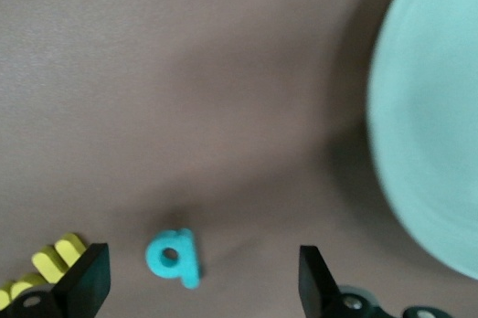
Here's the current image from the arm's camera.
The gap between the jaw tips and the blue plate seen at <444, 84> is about 14.1 cm.
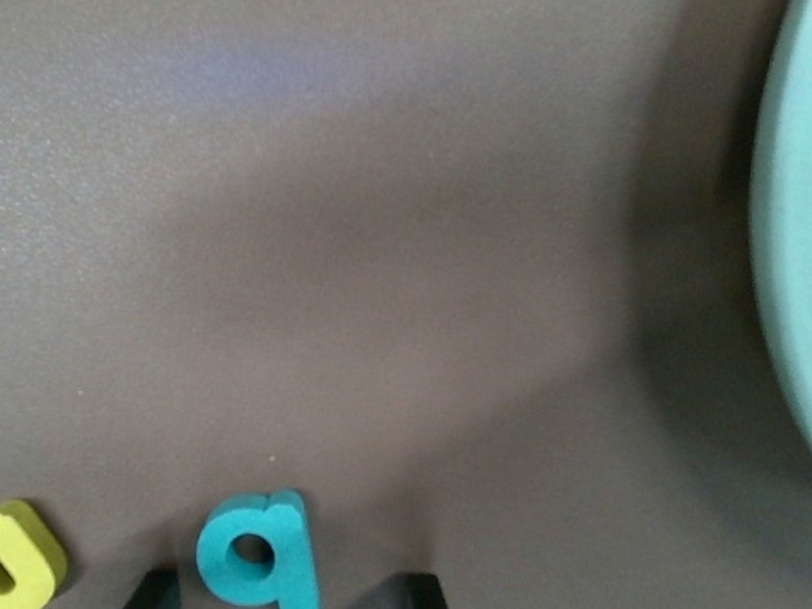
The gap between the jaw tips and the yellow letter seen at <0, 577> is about 6.9 cm.
